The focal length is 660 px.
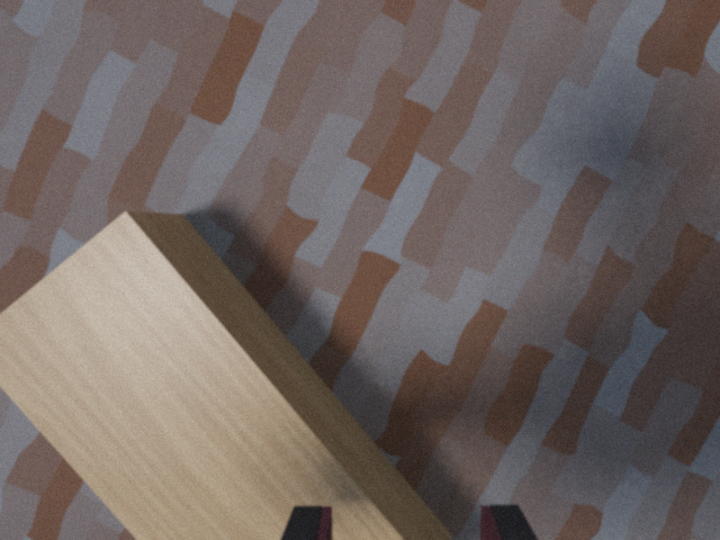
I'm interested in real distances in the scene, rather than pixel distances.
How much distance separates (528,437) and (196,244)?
108 millimetres

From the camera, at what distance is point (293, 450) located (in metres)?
0.146

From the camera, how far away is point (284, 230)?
0.612 ft

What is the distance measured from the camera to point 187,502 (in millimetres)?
147

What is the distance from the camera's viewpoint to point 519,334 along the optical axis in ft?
0.618

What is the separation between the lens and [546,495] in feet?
0.629

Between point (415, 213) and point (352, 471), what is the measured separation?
7.4cm

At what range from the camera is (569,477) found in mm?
191

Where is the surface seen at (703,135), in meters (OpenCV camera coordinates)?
(0.098, -0.038, 0.184)

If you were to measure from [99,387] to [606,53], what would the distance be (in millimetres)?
157

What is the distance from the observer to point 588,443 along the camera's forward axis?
0.190 m

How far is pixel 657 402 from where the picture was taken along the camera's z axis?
189 millimetres

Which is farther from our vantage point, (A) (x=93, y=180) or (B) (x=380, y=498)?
(A) (x=93, y=180)

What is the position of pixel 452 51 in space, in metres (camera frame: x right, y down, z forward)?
(0.026, -0.061, 0.183)

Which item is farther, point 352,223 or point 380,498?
point 352,223

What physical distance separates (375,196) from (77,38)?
3.61 inches

